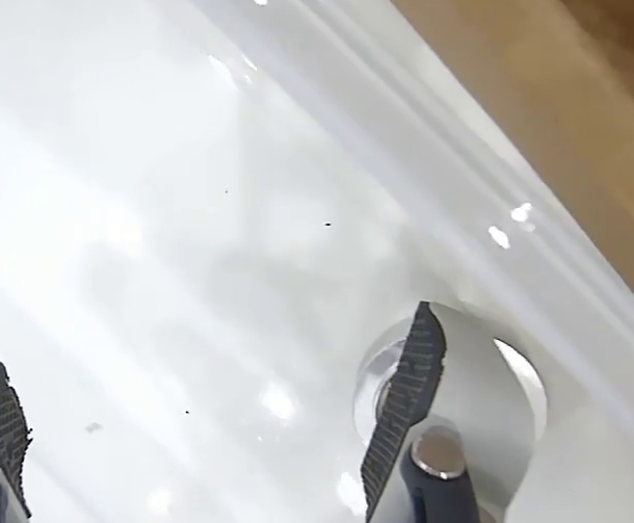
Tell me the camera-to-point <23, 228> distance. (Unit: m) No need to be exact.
0.16
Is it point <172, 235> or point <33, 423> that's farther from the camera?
point <33, 423>
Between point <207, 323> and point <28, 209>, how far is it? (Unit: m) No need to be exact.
0.07
